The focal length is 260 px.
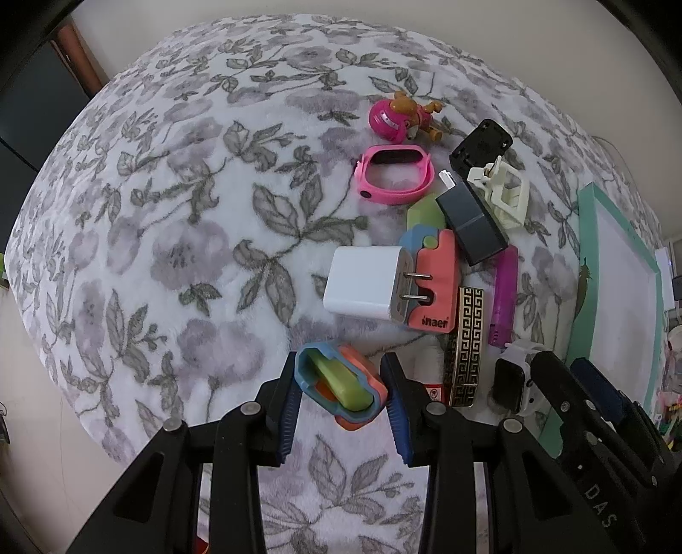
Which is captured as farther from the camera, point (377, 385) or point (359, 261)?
point (359, 261)

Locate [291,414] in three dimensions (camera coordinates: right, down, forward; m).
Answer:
(-0.017, 0.043, 0.084)

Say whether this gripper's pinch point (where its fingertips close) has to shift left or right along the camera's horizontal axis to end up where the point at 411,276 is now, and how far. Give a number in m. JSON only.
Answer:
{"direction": "right", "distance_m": 0.040}

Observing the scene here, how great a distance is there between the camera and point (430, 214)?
170mm

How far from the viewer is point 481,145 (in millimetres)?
176

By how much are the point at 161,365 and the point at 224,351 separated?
0.190 feet

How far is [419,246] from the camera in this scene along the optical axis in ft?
0.532

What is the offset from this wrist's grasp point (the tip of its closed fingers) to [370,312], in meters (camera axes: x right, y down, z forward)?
(0.016, -0.025, 0.006)

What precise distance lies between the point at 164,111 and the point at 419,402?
380 mm

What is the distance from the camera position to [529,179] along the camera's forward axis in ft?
0.651

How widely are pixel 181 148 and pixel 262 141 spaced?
0.090 metres

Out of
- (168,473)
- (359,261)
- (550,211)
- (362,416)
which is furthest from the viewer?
(550,211)

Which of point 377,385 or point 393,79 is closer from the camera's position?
point 377,385

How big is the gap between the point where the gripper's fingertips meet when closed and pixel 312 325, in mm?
43

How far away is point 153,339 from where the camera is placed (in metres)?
0.161

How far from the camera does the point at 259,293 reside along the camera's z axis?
0.557 ft

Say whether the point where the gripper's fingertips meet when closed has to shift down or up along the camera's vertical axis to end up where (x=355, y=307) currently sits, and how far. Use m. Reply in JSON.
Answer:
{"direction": "up", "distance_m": 0.027}

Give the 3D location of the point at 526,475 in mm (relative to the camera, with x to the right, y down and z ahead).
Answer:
(49, 48, 43)

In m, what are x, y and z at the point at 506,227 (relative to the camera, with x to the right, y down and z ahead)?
(0.132, -0.052, 0.173)

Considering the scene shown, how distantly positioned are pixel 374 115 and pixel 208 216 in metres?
0.152

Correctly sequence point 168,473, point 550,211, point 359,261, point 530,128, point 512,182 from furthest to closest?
point 530,128, point 550,211, point 512,182, point 359,261, point 168,473

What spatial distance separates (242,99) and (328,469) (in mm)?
345

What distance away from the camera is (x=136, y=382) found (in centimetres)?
15.4

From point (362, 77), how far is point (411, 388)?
305 mm

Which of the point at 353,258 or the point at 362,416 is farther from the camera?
the point at 353,258

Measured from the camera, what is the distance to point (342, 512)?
14.0 cm

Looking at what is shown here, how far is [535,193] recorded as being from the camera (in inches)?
7.69
